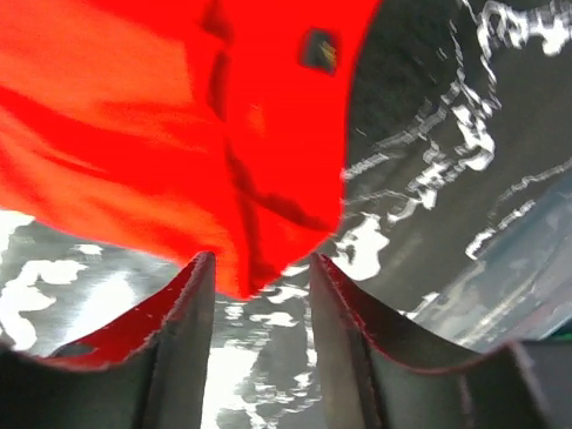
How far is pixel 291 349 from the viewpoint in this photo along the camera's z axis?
0.915 ft

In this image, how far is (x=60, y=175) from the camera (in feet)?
0.737

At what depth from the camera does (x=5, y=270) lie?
0.876ft

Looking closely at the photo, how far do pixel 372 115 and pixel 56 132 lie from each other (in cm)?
14.9

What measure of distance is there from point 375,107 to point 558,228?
0.110m

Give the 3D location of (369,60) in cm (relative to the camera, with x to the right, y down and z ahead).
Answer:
(3.6, -6.7, 20.0)

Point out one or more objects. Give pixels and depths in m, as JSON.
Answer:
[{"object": "red shirt", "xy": [180, 92], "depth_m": 0.202}]

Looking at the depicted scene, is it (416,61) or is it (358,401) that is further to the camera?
(416,61)

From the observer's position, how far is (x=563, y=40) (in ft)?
0.626

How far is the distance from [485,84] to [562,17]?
0.037m

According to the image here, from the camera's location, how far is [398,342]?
78mm

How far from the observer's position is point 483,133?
21.1 centimetres

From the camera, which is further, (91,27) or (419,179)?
(419,179)

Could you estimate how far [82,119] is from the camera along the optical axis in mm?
211

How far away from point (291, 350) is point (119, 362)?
0.227 meters

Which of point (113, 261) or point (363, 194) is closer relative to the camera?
point (363, 194)

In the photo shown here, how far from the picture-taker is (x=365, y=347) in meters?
0.077

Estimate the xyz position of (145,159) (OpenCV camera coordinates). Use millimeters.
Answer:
(-68, -27, 219)
